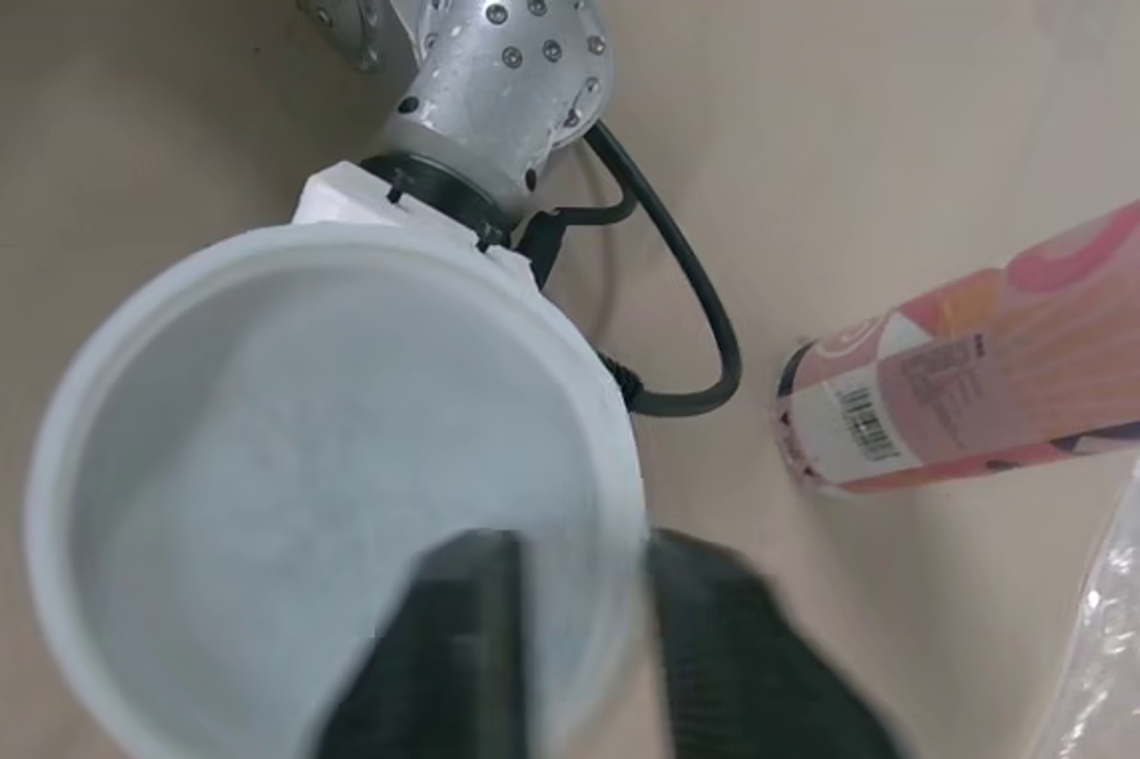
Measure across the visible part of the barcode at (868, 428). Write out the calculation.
Actual span ≈ 2.6 cm
Edges: (850, 391), (883, 459)
Apparent span = √((883 - 850)² + (459 - 391)²) = 76 px
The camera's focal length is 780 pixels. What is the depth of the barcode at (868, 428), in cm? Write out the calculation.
Distance from the camera = focal length · actual span / apparent span = 780 · 2.6 / 76 = 26.7 cm
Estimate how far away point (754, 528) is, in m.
0.290
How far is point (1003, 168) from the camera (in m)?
0.381
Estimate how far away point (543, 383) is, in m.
0.103
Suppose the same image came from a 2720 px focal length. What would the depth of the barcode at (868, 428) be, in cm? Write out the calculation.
Distance from the camera = focal length · actual span / apparent span = 2720 · 2.6 / 76 = 93.1 cm
